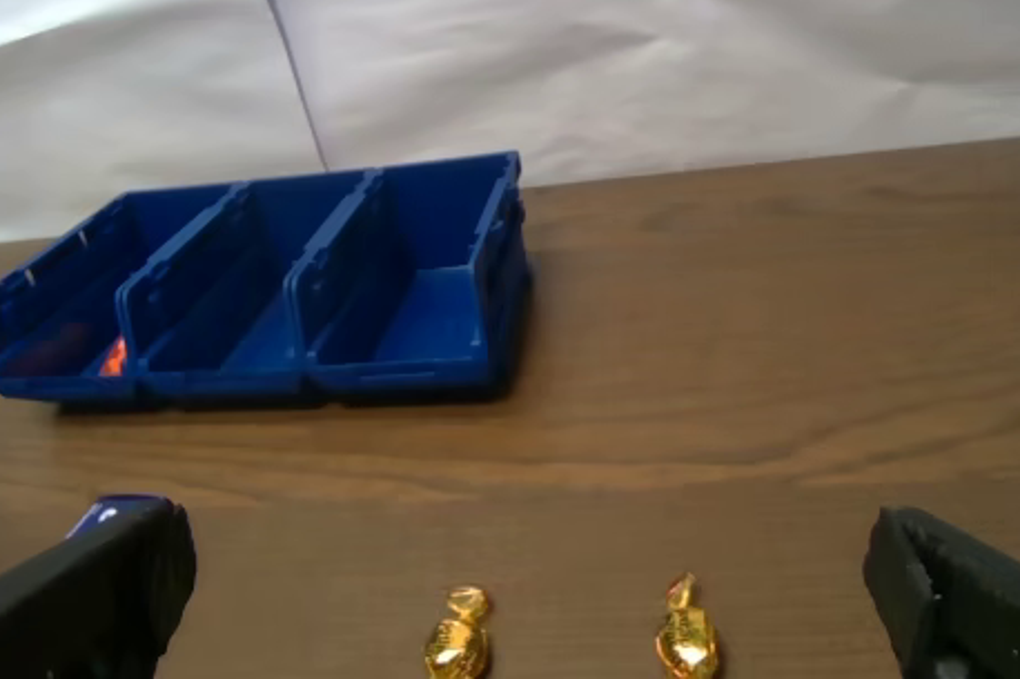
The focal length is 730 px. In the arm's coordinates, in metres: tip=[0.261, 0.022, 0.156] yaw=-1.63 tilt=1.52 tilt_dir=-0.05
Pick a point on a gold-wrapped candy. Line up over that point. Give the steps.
Gold-wrapped candy: at (687, 646)
Spot straight below the gripper: below the image
Offset right in the image ≈ 0.023 m
Offset up in the image ≈ 0.075 m
Image right, in the arm's axes = (cos(yaw), sin(yaw)) = (cos(-1.63), sin(-1.63)) = (-0.059, -0.998)
Image up, in the arm's axes = (-sin(yaw), cos(yaw)) = (0.998, -0.059)
Move = offset right · image right + offset up · image up = 0.023 · (-0.059, -0.998) + 0.075 · (0.998, -0.059) = (0.073, -0.027) m
Goal = tip + move = (0.261, 0.022) + (0.073, -0.027) = (0.334, -0.005) m
Distance to move = √(0.073² + (-0.027)²) = 0.078 m
Lined up already (within 0.02 m)? 0.078 ≥ 0.02, so no
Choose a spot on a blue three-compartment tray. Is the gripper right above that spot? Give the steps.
Blue three-compartment tray: at (326, 286)
Spot straight below the gripper: below the image
Offset right in the image ≈ -0.137 m
Offset up in the image ≈ 0.264 m
Image right, in the arm's axes = (cos(yaw), sin(yaw)) = (cos(-1.63), sin(-1.63)) = (-0.059, -0.998)
Image up, in the arm's axes = (-sin(yaw), cos(yaw)) = (0.998, -0.059)
Move = offset right · image right + offset up · image up = -0.137 · (-0.059, -0.998) + 0.264 · (0.998, -0.059) = (0.272, 0.121) m
Goal = tip + move = (0.261, 0.022) + (0.272, 0.121) = (0.533, 0.143) m
Distance to move = √(0.272² + 0.121²) = 0.298 m
Lined up (within 0.02 m)? 0.298 ≥ 0.02, so no
